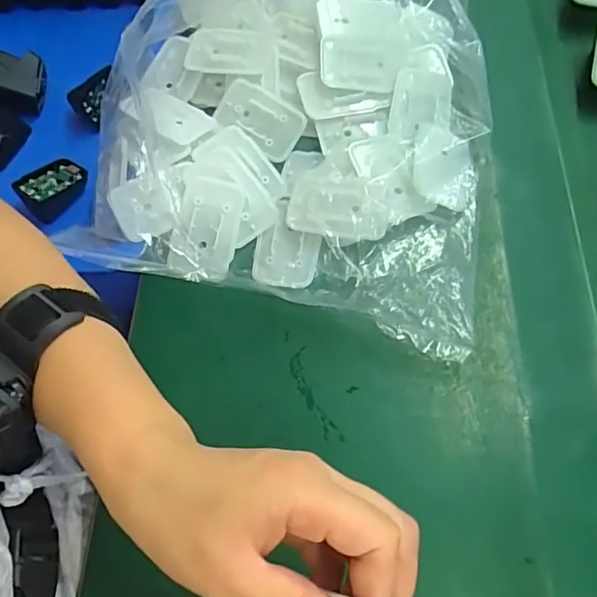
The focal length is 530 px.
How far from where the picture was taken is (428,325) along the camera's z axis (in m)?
0.322

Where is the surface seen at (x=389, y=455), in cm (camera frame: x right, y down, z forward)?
(5.2, 9.1, 31.5)

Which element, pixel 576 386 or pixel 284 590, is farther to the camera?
pixel 576 386

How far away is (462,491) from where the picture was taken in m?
0.302

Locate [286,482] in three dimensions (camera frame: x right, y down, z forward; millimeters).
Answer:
(-5, 70, 204)

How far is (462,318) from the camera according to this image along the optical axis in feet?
1.071

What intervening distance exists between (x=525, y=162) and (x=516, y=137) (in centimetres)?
1.9

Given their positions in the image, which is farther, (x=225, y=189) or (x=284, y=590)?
(x=225, y=189)

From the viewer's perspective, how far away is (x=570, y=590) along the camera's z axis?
0.279m

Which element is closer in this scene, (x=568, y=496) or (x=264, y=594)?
(x=264, y=594)

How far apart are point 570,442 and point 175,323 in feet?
0.811

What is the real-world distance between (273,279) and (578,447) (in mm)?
202

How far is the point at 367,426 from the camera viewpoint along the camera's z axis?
1.056ft

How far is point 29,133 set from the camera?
56.0 centimetres

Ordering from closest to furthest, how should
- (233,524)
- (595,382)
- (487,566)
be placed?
(233,524)
(487,566)
(595,382)

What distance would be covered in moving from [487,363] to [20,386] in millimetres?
258

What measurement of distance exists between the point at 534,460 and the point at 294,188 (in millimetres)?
228

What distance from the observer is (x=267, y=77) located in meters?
0.395

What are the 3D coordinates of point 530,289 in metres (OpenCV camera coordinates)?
(0.145, -0.006, 0.343)

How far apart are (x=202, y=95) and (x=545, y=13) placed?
294mm

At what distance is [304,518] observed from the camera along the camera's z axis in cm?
19.6

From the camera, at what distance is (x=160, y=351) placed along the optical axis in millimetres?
354

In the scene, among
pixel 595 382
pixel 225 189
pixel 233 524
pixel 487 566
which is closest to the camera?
pixel 233 524
